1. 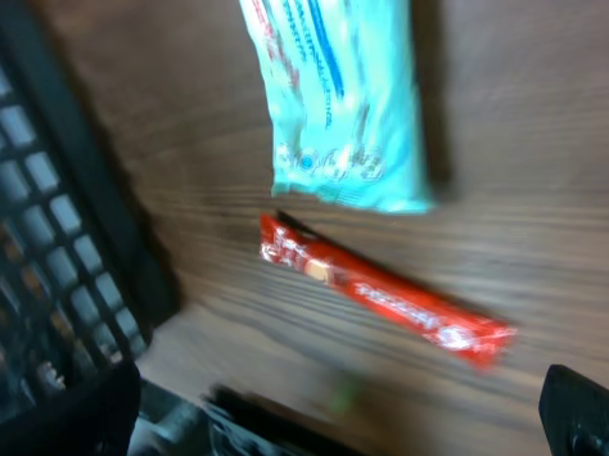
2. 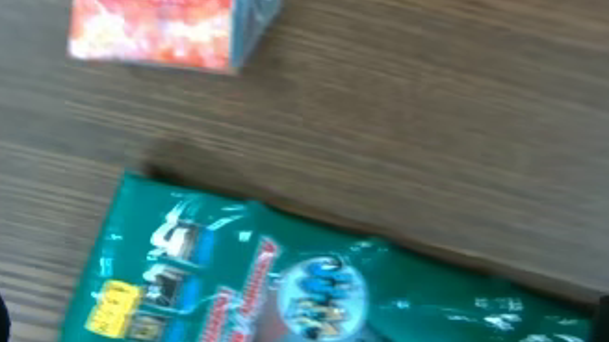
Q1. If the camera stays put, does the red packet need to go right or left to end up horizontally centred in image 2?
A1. right

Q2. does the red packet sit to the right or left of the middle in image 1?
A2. right

